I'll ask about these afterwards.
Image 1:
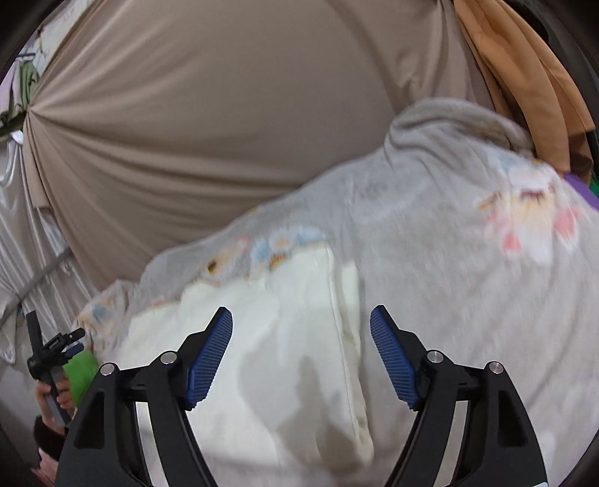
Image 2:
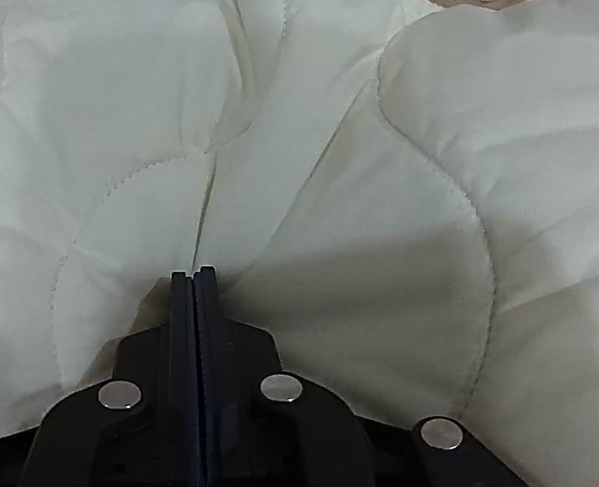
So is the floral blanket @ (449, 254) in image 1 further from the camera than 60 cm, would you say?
No
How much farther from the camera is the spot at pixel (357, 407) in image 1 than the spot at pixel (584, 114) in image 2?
4.2 cm
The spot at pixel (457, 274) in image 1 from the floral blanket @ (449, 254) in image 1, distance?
About 3.5 cm
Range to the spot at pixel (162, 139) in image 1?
About 49.1 cm
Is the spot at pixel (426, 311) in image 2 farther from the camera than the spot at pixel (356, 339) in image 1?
No
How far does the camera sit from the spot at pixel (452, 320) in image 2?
About 10.8 cm
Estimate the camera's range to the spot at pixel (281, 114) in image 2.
About 13.6 cm
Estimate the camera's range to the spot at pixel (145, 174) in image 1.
About 55.7 cm
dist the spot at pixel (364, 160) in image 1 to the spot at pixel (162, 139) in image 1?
About 54.9 cm
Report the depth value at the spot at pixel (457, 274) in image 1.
About 22.4 cm
